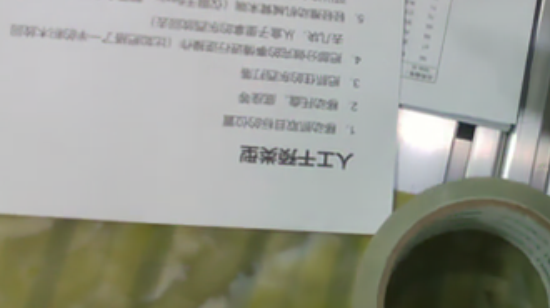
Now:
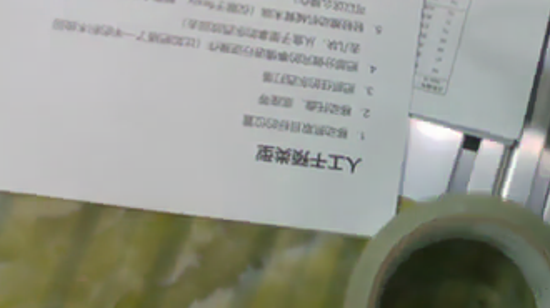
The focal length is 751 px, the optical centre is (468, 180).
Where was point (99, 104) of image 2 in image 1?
[66, 111]
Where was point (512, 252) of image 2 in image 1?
[519, 240]
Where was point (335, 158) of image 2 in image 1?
[325, 155]
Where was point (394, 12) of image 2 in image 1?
[375, 0]
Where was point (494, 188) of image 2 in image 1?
[493, 176]
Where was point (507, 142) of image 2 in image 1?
[504, 127]
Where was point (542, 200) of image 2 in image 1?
[542, 187]
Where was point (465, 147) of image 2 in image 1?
[459, 136]
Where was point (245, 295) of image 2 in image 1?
[238, 305]
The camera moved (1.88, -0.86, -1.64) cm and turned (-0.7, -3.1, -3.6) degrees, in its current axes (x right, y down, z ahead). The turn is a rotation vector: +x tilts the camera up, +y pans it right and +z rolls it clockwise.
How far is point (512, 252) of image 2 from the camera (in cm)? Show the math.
In image 1: (519, 240)
Lens distortion: small
Without the rotation = (519, 240) rotated by (0.7, 3.1, 3.6) degrees = (556, 235)
Parallax in x = 556 − 512 = 44 px
Pixels from centre = 556 − 468 = 88 px
Depth = (focal length × move right − pixels from centre × move ahead) ÷ parallax = (751 × 1.88 − 88 × (-1.64)) ÷ 44 = (1411.88 − (-144.32)) ÷ 44 = 1556.2 ÷ 44 = 35.4 cm
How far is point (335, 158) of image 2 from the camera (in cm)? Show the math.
In image 1: (325, 155)
Lens distortion: small
Without the rotation = (325, 155) rotated by (0.7, 3.1, 3.6) degrees = (369, 138)
Parallax in x = 369 − 335 = 34 px
Pixels from centre = 369 − 468 = -99 px
Depth = (focal length × move right − pixels from centre × move ahead) ÷ parallax = (751 × 1.88 − (-99) × (-1.64)) ÷ 34 = (1411.88 − 162.36) ÷ 34 = 1249.52 ÷ 34 = 36.8 cm
